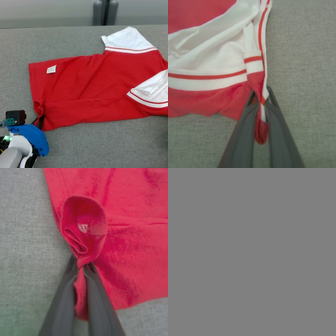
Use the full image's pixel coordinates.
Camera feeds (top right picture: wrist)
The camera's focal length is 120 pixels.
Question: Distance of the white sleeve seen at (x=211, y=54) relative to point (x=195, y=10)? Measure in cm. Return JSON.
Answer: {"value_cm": 9.9}

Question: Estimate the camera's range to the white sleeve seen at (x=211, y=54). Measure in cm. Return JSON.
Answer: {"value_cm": 12.3}

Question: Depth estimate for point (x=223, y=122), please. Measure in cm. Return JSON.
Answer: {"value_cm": 11.5}

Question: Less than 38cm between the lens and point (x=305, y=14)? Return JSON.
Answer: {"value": true}

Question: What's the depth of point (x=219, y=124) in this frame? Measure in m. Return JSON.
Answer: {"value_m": 0.115}

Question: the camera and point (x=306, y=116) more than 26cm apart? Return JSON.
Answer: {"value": false}

